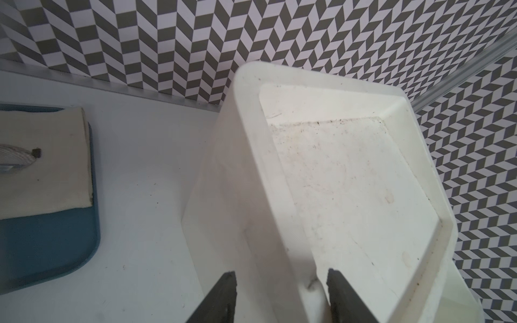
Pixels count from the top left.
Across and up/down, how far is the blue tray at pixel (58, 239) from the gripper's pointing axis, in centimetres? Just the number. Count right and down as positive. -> (-27.2, 8.6)
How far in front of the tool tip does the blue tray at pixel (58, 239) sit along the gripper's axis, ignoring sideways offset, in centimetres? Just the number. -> 10.6
